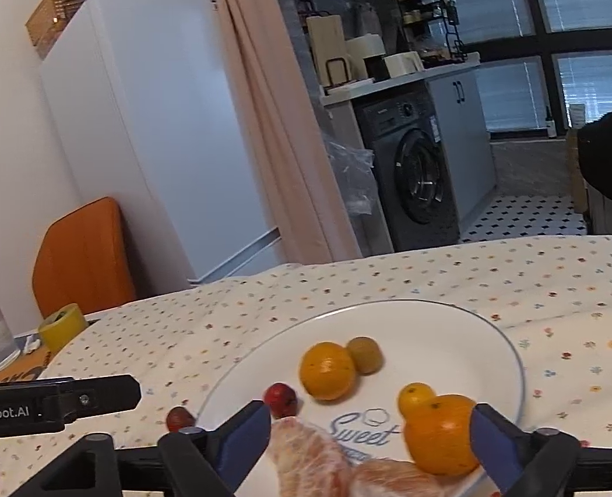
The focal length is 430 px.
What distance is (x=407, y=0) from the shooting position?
2457 millimetres

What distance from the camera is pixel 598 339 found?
0.821ft

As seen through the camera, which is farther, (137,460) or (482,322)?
(482,322)

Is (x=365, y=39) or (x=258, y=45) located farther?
(x=365, y=39)

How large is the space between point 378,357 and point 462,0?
2833 mm

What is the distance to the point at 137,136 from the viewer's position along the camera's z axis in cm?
101.4

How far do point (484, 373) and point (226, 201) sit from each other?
1.050 metres

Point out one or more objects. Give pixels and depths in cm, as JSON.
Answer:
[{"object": "strawberry", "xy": [281, 399], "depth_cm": 28.7}, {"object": "orange chair", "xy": [85, 259], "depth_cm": 120.4}, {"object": "white plate", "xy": [449, 338], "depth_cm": 28.2}, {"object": "kiwi", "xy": [365, 355], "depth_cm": 30.0}]

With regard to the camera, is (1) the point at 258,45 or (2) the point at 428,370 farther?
(1) the point at 258,45

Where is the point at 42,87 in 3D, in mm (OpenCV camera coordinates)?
(-943, -591, 1261)

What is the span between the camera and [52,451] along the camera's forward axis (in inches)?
13.74

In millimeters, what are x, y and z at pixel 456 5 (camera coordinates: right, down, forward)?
(903, -1626, 2405)

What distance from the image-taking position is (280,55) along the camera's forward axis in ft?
4.076

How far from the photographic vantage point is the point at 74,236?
1240mm

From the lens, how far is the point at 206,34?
114.2 centimetres

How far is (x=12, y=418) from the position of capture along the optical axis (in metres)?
0.147

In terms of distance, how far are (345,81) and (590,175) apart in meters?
1.107

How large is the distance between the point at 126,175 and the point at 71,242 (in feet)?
1.091
